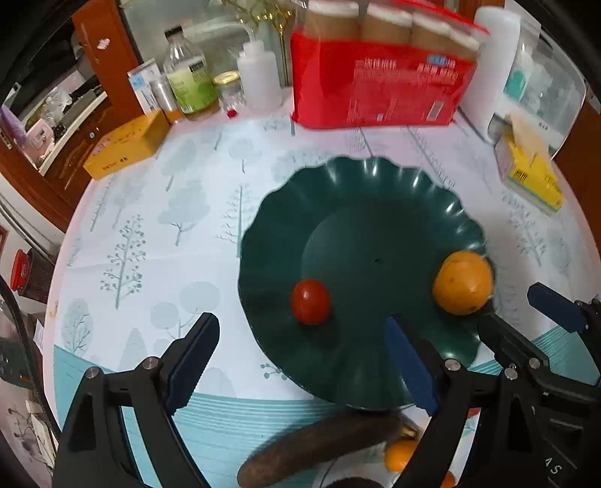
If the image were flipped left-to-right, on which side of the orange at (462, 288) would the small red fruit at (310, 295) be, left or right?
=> right
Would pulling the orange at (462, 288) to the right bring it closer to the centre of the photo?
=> no
